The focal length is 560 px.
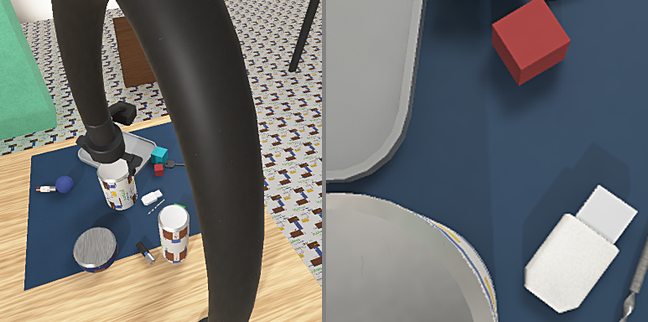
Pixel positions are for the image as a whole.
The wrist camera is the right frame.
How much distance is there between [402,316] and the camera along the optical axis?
0.12m

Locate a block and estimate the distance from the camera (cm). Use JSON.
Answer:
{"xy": [529, 41], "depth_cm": 21.9}

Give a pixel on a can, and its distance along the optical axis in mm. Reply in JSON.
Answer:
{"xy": [342, 313], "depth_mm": 118}

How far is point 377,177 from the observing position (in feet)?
0.77

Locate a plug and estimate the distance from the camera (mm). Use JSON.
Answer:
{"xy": [578, 251], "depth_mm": 217}

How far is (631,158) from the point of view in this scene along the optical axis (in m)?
0.23

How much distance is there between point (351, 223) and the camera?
12.1 centimetres

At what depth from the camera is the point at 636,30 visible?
24.2 centimetres

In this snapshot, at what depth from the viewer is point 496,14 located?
24.3cm

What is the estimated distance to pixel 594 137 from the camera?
0.23m

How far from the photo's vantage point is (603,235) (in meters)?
0.22
